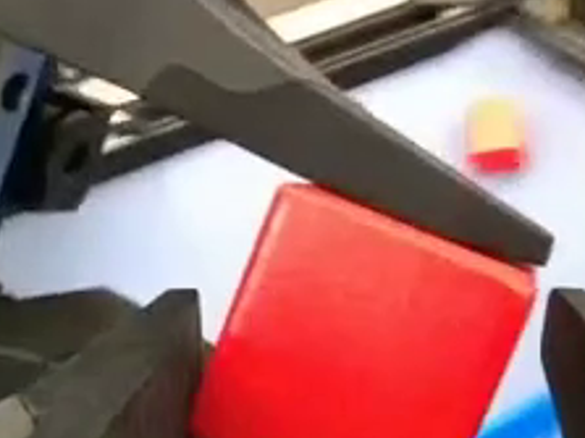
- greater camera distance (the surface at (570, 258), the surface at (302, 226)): The surface at (570, 258)
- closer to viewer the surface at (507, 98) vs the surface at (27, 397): The surface at (27, 397)
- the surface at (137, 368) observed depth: 8.1 cm
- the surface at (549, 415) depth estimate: 27.9 cm
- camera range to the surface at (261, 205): 45.7 cm
